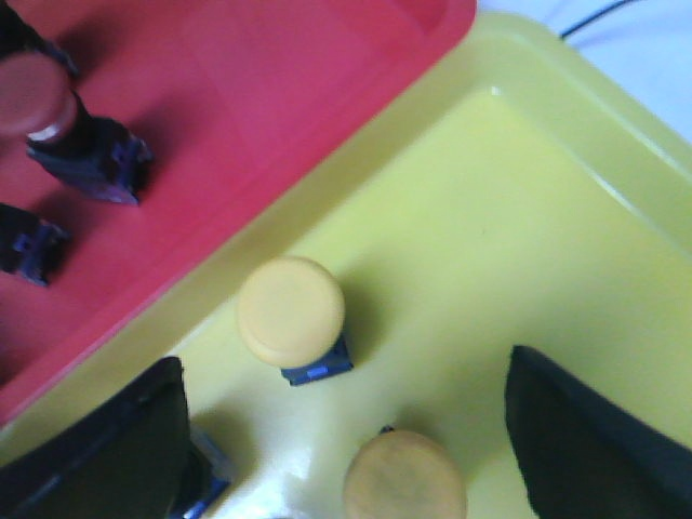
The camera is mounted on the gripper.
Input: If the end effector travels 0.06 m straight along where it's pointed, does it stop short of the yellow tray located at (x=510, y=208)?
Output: yes
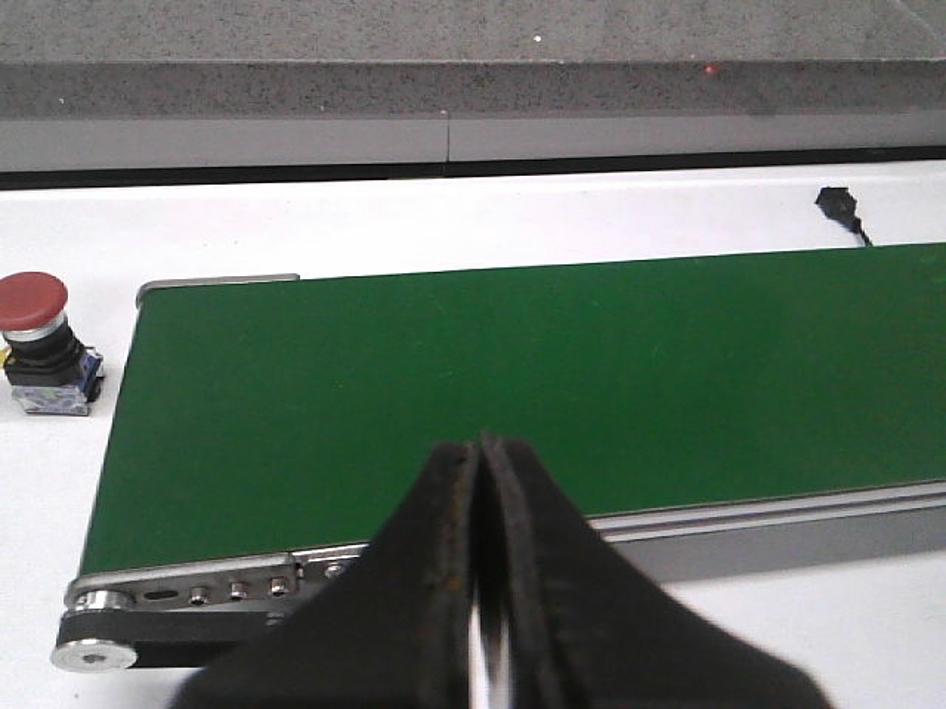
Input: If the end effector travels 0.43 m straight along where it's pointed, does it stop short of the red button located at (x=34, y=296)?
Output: no
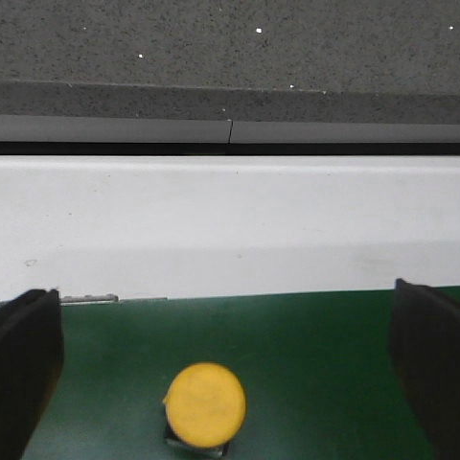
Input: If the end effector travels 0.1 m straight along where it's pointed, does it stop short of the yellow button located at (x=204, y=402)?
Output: no
